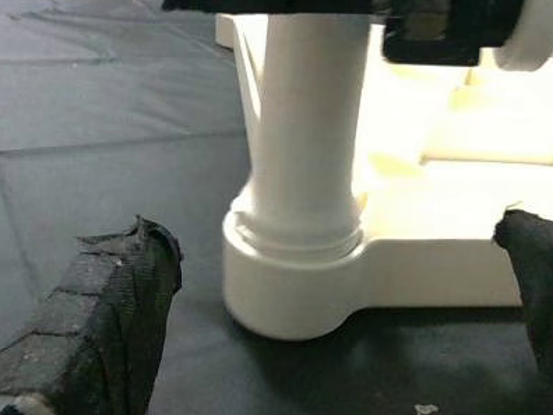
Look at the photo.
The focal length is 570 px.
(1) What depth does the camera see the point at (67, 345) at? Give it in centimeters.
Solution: 6.7 centimeters
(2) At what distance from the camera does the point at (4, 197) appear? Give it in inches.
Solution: 11.8 inches
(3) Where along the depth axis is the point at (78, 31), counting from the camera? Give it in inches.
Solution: 24.4 inches
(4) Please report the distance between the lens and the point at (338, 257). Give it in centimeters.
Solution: 20.8 centimeters
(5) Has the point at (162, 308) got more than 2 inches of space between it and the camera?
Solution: yes
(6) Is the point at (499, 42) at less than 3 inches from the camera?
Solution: no
